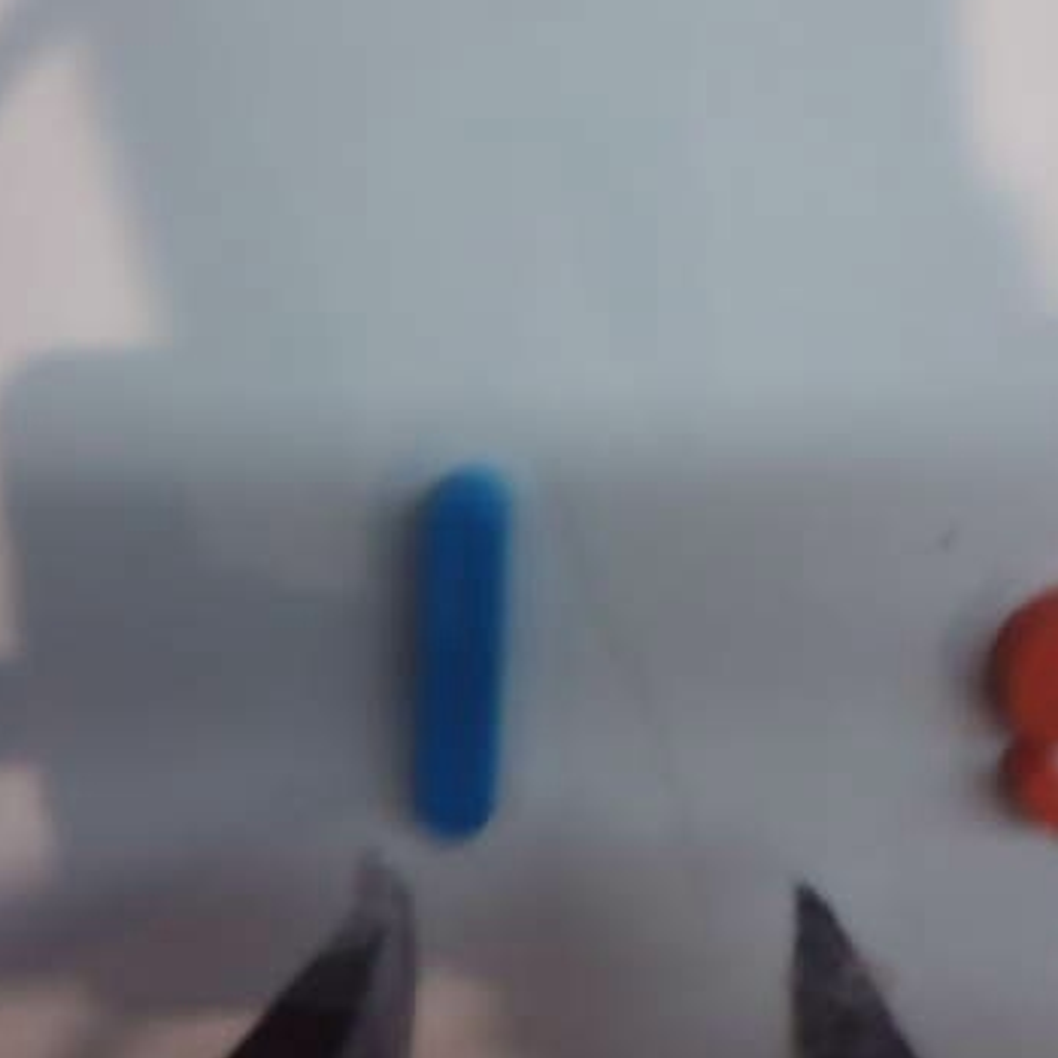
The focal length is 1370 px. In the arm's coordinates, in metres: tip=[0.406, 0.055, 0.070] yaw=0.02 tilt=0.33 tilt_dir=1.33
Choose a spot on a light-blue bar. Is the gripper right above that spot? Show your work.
Light-blue bar: pixel (456, 641)
Where the gripper would land: (602, 704)
Gap right in the image ≈ -0.013 m
Gap up in the image ≈ 0.009 m
Image right, in the arm's axes = (cos(yaw), sin(yaw)) = (cos(0.02), sin(0.02)) = (1.000, 0.020)
Image up, in the arm's axes = (-sin(yaw), cos(yaw)) = (-0.020, 1.000)
Move = gap right × image right + gap up × image up = -0.013 × (1.000, 0.020) + 0.009 × (-0.020, 1.000) = (-0.013, 0.009) m
New position = tip + move = (0.406, 0.055) + (-0.013, 0.009) = (0.393, 0.064) m
Distance to move = √((-0.013)² + 0.009²) = 0.016 m
Lined up (within 0.02 m)? 0.016 < 0.02, so yes
